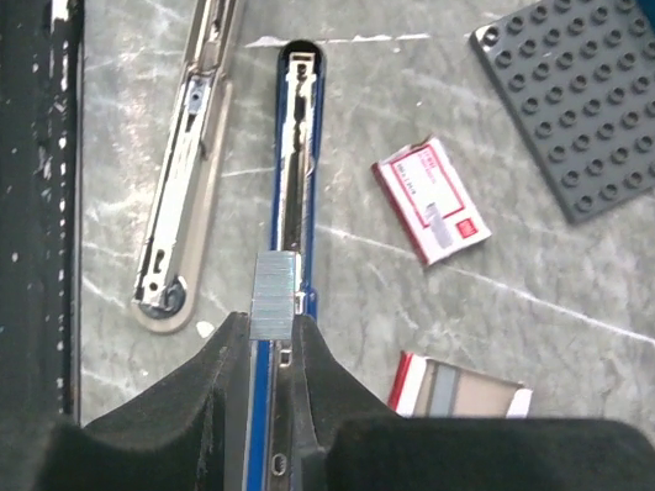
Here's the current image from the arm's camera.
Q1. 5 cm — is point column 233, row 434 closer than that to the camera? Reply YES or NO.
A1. NO

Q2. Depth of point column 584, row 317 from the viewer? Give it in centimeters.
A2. 31.4 cm.

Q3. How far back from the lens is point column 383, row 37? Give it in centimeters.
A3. Somewhere near 33.5 cm.

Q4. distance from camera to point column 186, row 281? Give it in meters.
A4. Roughly 0.300 m.

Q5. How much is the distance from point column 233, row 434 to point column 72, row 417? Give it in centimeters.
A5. They're about 23.6 cm apart.

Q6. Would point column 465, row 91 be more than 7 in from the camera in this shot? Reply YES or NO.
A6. YES

